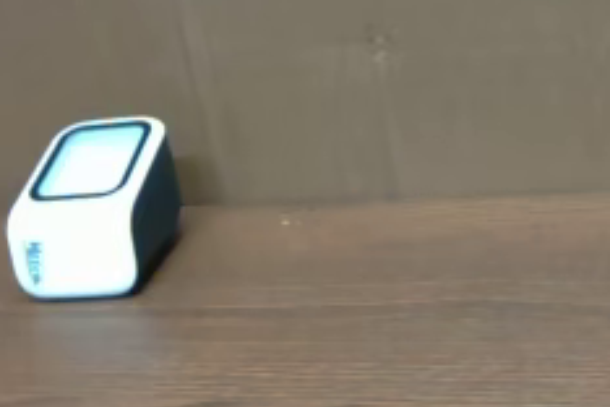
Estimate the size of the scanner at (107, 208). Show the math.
Actual span ~ 12.1 cm
Edge pixels: (7, 213), (182, 205)
Span in the image = sqrt((182 - 7)**2 + (213 - 205)**2) = 175 px
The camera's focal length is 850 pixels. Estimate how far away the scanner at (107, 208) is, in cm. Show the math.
Depth = focal length * actual span / span in the image = 850 * 12.1 / 175 = 58.8 cm
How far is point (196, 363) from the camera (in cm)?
48.1
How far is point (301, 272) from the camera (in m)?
0.570
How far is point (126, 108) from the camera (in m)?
0.687
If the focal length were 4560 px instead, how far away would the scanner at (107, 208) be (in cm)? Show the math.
Depth = focal length * actual span / span in the image = 4560 * 12.1 / 175 = 315.3 cm
